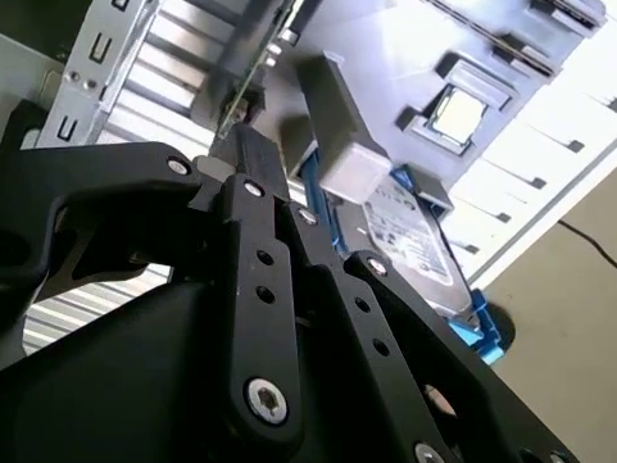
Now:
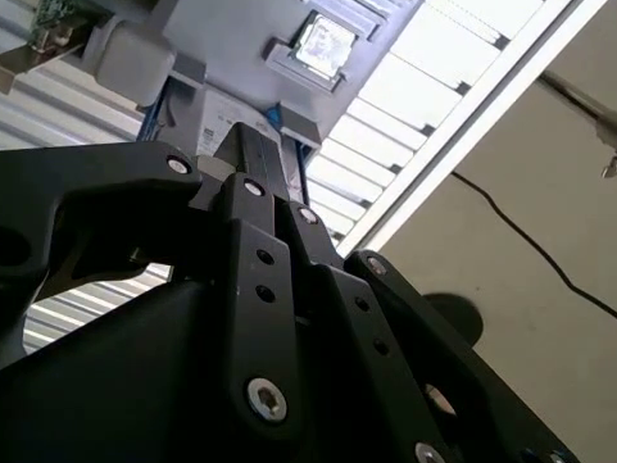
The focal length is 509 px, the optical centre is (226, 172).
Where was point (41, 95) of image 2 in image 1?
hidden
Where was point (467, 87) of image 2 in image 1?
[580, 145]
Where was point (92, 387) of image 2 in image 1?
on the gripper
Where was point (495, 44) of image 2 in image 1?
[612, 107]
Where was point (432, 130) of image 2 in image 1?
[543, 183]
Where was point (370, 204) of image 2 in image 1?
[476, 249]
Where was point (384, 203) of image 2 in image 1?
[491, 249]
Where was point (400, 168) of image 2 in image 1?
[509, 218]
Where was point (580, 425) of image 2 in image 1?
[610, 426]
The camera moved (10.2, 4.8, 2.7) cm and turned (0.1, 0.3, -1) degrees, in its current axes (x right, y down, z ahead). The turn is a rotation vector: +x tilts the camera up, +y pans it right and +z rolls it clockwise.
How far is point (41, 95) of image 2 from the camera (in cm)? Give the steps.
Same point in image 1: hidden, so can't triangulate
Depth ≈ 37.9 cm
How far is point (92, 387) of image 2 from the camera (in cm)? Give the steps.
Same point in image 1: it moves with the camera, so can't triangulate
Depth ≈ 6.1 cm
